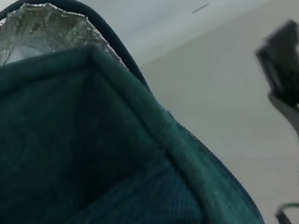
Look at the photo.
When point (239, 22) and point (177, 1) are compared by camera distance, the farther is point (239, 22).
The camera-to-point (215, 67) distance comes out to 1.7 m.
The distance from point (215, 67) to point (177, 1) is 0.5 m.
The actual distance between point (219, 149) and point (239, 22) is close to 0.4 m.
